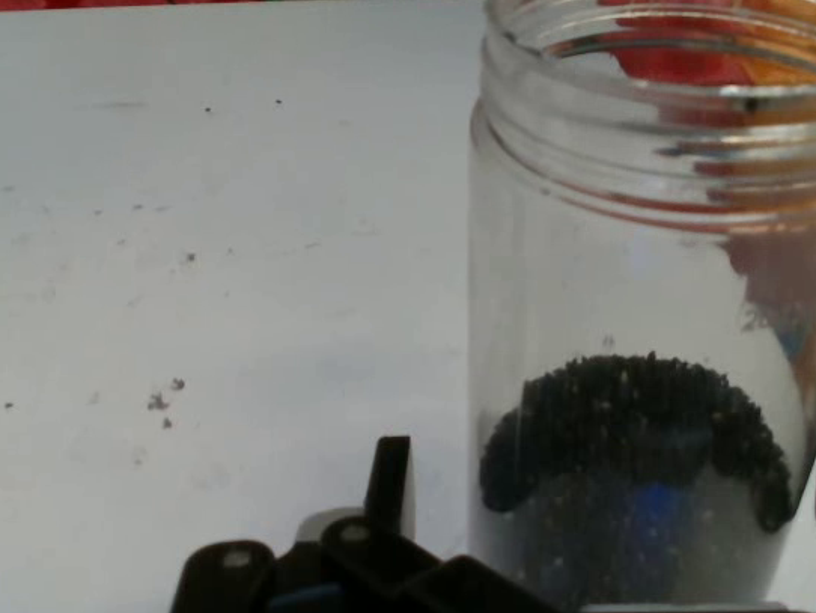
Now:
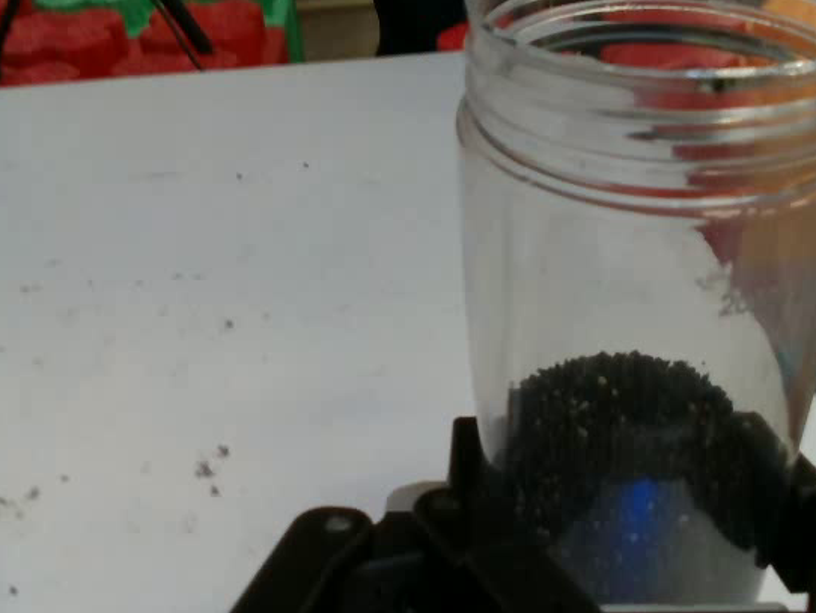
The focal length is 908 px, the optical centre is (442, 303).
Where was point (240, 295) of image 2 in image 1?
[203, 230]
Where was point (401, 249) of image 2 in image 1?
[374, 191]
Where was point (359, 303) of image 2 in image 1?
[327, 243]
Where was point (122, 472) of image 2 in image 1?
[71, 402]
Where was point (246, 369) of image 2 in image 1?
[206, 304]
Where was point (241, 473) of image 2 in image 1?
[196, 409]
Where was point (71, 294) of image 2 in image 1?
[25, 220]
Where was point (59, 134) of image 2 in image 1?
[20, 60]
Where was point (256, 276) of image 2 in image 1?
[221, 211]
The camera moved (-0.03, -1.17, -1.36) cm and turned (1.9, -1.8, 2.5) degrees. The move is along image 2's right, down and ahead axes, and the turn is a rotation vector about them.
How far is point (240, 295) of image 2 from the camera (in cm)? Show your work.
Same point in image 1: (203, 230)
Lens distortion: small
Without the rotation = (203, 230) rotated by (-1.9, 1.8, -2.5) degrees = (231, 270)
Parallax in y = 270 − 295 = -25 px
Pixels from centre = 270 − 303 = -33 px
Depth = (focal length × move down − pixels from centre × move ahead) / parallax = (908 × (-1.17) − (-33) × (-1.36)) / (-25) = (-1062.36 − 44.88) / (-25) = -1107.24 / (-25) = 44.3 cm
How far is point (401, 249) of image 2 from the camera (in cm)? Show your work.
Same point in image 1: (374, 191)
Lens distortion: small
Without the rotation = (374, 191) rotated by (-1.9, 1.8, -2.5) degrees = (399, 224)
Parallax in y = 224 − 249 = -25 px
Pixels from centre = 224 − 303 = -79 px
Depth = (focal length × move down − pixels from centre × move ahead) / parallax = (908 × (-1.17) − (-79) × (-1.36)) / (-25) = (-1062.36 − 107.44) / (-25) = -1169.8 / (-25) = 46.8 cm
